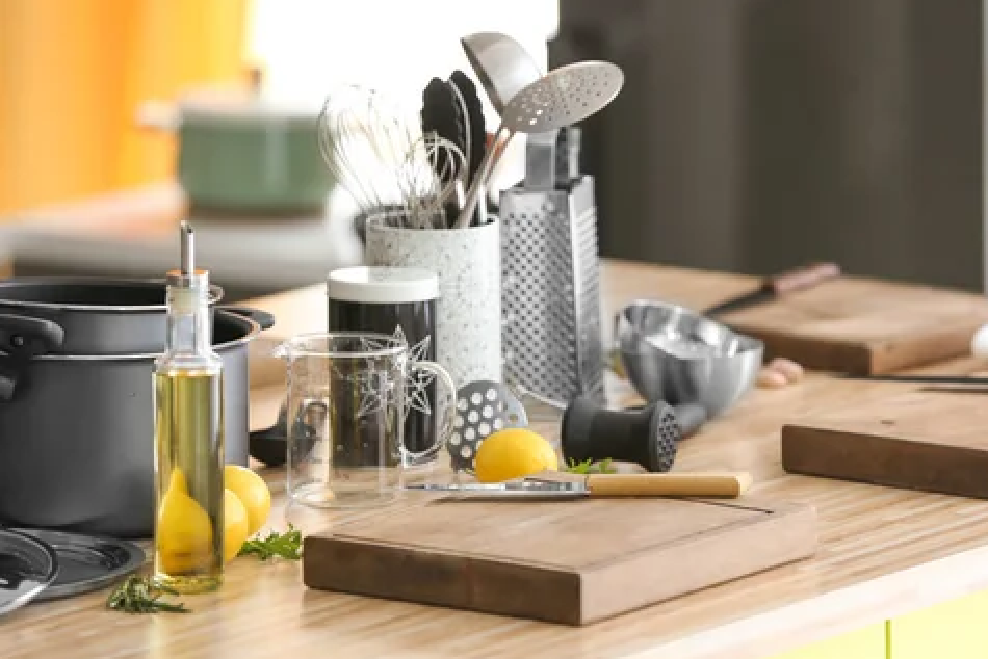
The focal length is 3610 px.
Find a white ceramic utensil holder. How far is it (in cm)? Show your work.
Position in the image: (456, 287)
Edges: (383, 215), (502, 377)
Size in pixels = sqrt((502 - 383)^2 + (377 - 215)^2) = 201 px
Actual size: about 16.8 cm
Distance from the camera = focal length * actual size / size in pixels = 3610 * 16.8 / 201 = 301.7 cm
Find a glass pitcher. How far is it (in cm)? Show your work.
Position in the image: (356, 416)
Edges: (325, 506), (383, 335)
Size in pixels = sqrt((383 - 325)^2 + (506 - 335)^2) = 181 px
Actual size: about 14.2 cm
Distance from the camera = focal length * actual size / size in pixels = 3610 * 14.2 / 181 = 283.2 cm
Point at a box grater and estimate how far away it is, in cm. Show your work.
Position in the image: (552, 273)
Edges: (550, 134), (556, 398)
Size in pixels = sqrt((556 - 550)^2 + (398 - 134)^2) = 264 px
Actual size: about 23.2 cm
Distance from the camera = focal length * actual size / size in pixels = 3610 * 23.2 / 264 = 317.2 cm
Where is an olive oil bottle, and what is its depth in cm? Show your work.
Position in the image: (190, 433)
Edges: (190, 225), (190, 591)
Size in pixels = 591 - 225 = 366 px
Actual size: about 26.4 cm
Distance from the camera = focal length * actual size / size in pixels = 3610 * 26.4 / 366 = 260.4 cm
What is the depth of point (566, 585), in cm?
251.6
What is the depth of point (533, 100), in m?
2.987
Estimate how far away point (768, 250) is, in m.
5.125
